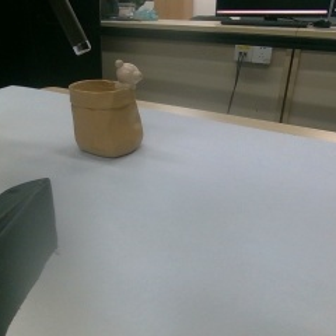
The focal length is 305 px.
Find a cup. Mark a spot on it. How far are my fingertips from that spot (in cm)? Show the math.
Where the fingertips would meet: at (198, 185), depth ≈ 11.2 cm
Cup: at (105, 118), depth ≈ 33.9 cm
Ahead = object depth - fingertip depth = 33.9 - 11.2 = 22.7 cm
Right of the fingertips ≈ -8.6 cm
Down from the fingertips ≈ -6.2 cm
Distance = sqrt(ahead^2 + right^2 + down^2) = sqrt(22.7^2 + (-8.6)^2 + (-6.2)^2) = 25.1 cm
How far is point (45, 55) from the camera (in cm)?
127.9
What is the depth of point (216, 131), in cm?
44.1
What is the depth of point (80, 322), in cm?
17.6
